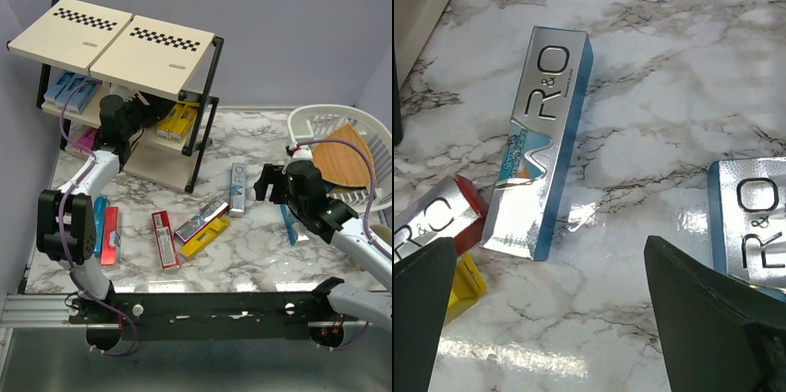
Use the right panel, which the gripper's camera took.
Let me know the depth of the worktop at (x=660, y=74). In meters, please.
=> The worktop at (x=660, y=74) lies at roughly 0.336 m from the camera.
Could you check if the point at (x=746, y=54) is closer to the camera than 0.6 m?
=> yes
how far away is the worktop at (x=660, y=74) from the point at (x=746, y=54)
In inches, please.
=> The point at (x=746, y=54) and the worktop at (x=660, y=74) sit about 2.7 in from each other.
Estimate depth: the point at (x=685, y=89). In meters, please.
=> In this image, the depth of the point at (x=685, y=89) is roughly 0.331 m.
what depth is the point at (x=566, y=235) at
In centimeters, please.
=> From the viewpoint of this photo, the point at (x=566, y=235) is 32.9 cm away.
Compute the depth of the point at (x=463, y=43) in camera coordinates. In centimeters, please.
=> In camera coordinates, the point at (x=463, y=43) has a depth of 37.4 cm.
